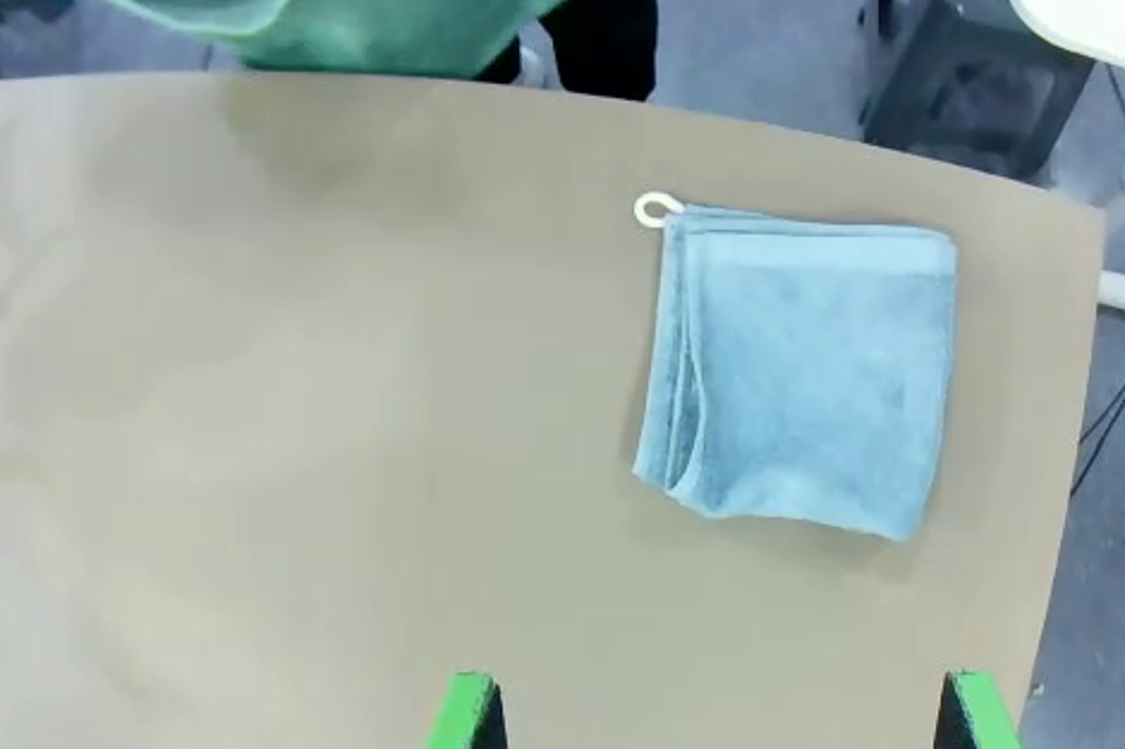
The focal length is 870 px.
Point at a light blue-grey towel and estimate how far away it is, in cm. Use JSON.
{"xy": [800, 364], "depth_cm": 48.9}
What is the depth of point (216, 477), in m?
0.525
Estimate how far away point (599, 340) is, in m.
0.517
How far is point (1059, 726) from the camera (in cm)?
136.9
